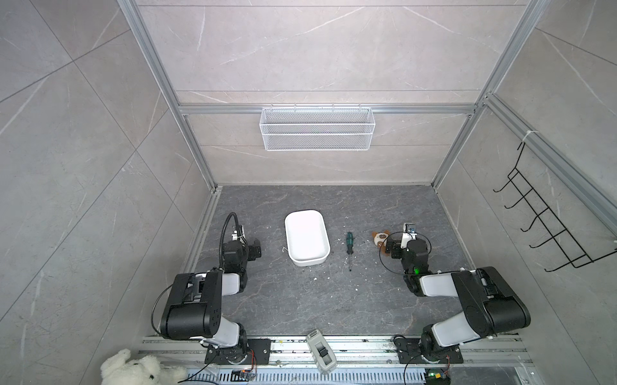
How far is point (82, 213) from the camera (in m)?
0.571
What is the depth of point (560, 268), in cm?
63.2
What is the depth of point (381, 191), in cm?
121.0
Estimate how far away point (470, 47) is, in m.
0.788
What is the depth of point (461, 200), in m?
1.080
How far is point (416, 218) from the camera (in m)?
1.098
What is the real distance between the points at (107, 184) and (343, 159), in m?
0.885
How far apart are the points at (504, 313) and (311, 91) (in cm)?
86.3
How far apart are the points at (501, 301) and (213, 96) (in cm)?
107.1
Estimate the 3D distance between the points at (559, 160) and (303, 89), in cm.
80.9
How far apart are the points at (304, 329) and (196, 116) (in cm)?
92.8
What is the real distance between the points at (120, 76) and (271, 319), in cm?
88.8
